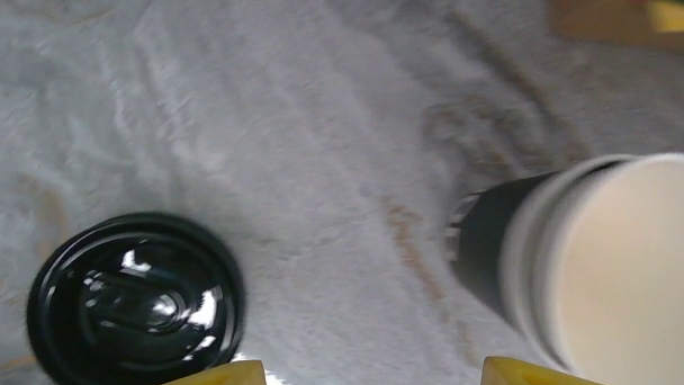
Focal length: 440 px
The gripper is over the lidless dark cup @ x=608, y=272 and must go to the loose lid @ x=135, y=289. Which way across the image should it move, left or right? Left
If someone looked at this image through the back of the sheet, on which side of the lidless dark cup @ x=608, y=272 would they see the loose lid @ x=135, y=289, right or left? Right
